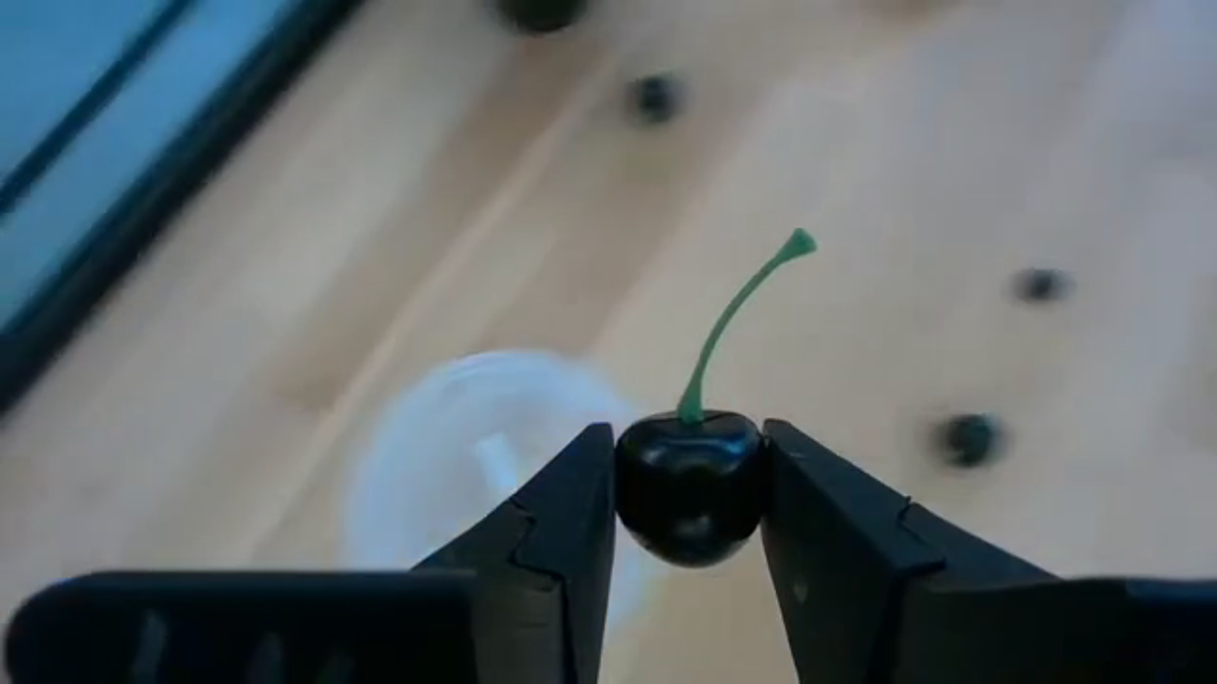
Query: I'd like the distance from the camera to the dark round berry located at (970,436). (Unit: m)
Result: 0.280
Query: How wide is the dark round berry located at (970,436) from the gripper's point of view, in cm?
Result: 2.5
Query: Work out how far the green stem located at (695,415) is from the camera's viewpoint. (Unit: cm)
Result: 10.0
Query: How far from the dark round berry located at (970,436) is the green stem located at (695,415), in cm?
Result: 23.6
